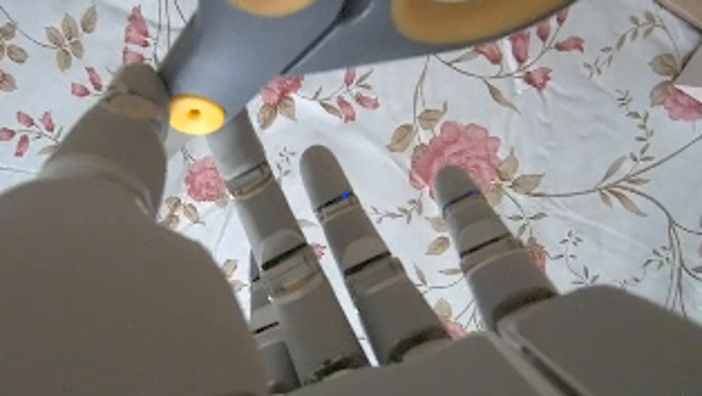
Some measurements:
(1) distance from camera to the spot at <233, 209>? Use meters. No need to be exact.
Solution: approx. 0.54m
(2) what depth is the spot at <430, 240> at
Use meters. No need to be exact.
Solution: approx. 0.55m
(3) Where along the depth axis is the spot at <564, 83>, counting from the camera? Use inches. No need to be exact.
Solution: approx. 20in
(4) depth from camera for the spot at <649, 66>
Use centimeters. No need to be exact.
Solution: approx. 52cm
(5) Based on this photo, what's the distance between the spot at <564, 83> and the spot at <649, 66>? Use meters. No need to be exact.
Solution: approx. 0.07m
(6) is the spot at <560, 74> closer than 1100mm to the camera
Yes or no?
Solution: yes
